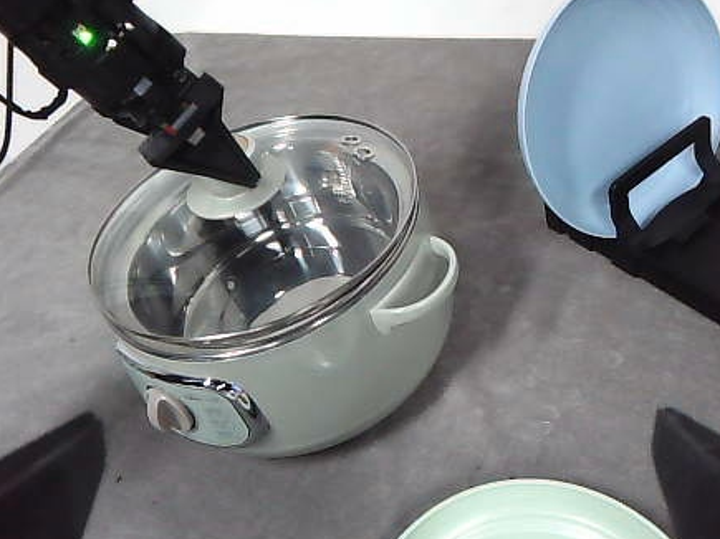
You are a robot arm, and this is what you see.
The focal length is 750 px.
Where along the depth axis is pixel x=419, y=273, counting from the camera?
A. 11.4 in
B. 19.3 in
B
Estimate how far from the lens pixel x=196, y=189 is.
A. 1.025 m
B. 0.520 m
B
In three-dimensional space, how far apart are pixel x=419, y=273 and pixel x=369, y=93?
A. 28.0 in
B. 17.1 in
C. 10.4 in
B
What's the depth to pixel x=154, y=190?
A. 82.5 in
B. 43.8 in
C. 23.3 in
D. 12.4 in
C
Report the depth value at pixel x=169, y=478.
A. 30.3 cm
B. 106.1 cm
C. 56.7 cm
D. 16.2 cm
C
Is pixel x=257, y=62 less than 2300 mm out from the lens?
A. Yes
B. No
A
